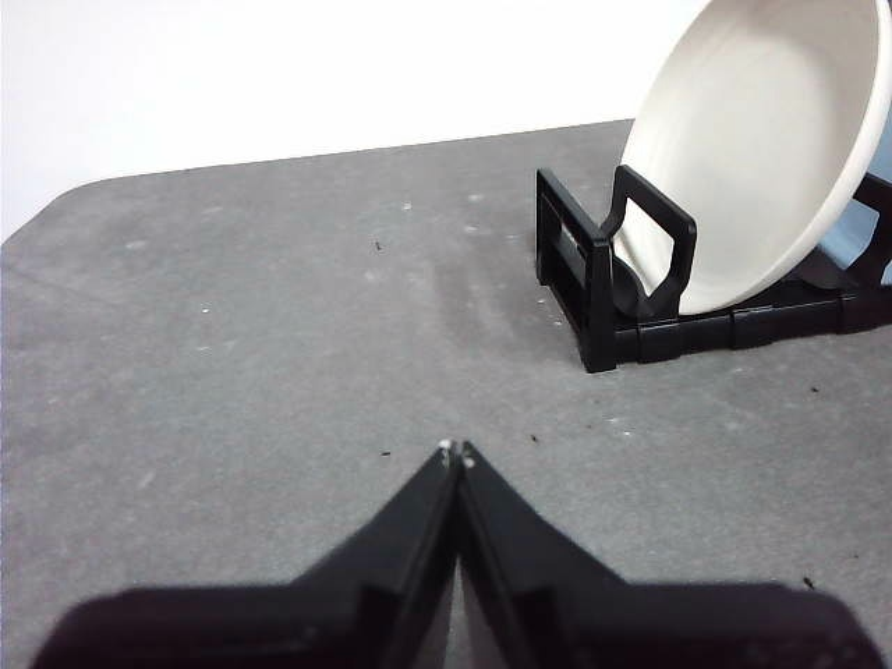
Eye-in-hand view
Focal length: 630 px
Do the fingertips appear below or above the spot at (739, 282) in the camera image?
below
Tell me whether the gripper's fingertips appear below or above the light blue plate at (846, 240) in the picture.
below
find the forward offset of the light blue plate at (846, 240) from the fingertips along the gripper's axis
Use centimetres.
about 28.9 centimetres
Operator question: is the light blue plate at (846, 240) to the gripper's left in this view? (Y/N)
N
